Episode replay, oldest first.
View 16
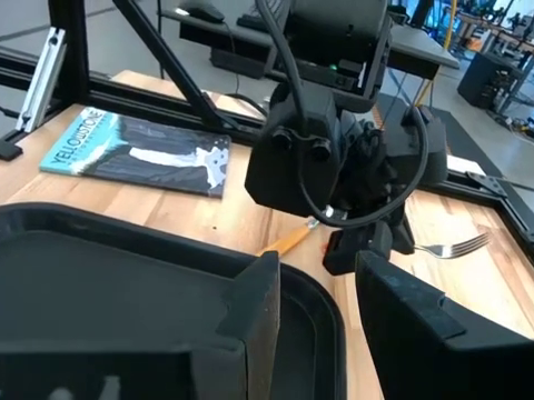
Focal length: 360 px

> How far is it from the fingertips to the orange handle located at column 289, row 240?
12.5 inches
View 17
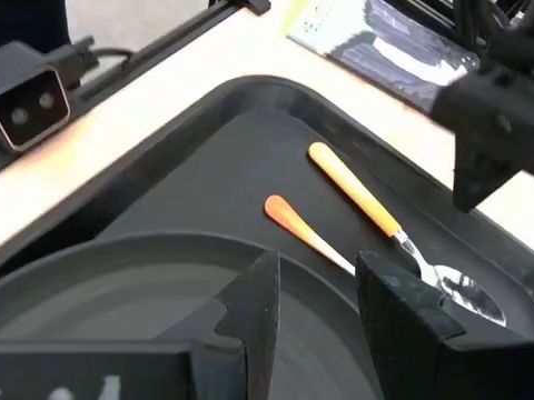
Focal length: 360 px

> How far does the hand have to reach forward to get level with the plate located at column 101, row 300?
2.4 inches
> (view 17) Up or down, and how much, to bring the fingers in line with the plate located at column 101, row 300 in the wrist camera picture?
2.3 inches down
